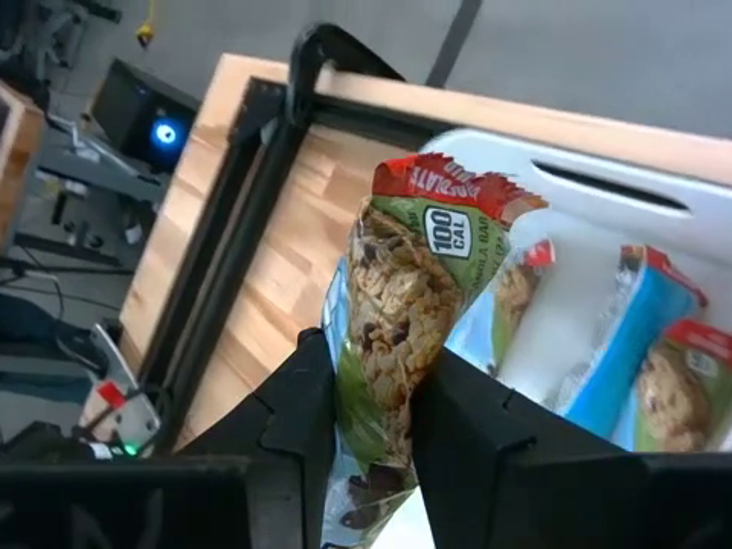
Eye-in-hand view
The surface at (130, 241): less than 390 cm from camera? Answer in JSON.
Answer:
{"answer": true}
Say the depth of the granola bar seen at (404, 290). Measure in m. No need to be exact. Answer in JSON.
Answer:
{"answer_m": 0.08}
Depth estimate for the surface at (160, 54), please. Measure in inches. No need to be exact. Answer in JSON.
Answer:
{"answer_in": 107}
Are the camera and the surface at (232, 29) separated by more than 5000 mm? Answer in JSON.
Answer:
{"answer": false}
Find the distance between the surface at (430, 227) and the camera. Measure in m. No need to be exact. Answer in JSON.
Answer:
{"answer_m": 0.09}
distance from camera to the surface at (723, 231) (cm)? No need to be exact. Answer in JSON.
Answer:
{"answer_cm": 17}
